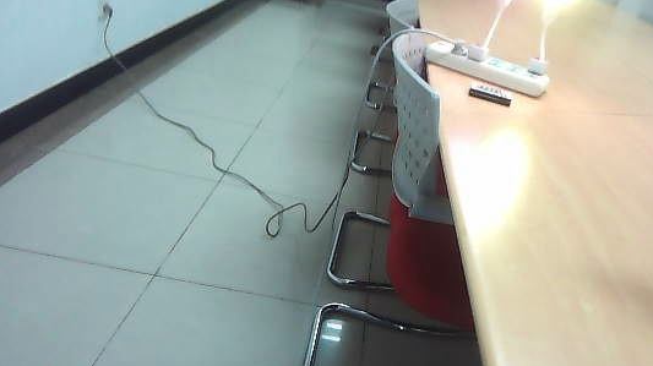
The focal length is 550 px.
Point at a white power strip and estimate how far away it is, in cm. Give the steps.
Position in the image: (502, 72)
Opposite edges: (428, 48), (545, 87)
Apparent size = sqrt((545 - 428)^2 + (87 - 48)^2) = 123 px
Actual size ≈ 27.4 cm
Distance = focal length * actual size / apparent size = 550 * 27.4 / 123 = 122.5 cm
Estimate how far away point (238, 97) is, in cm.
295.6
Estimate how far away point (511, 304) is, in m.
0.487
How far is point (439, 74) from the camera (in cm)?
120.2
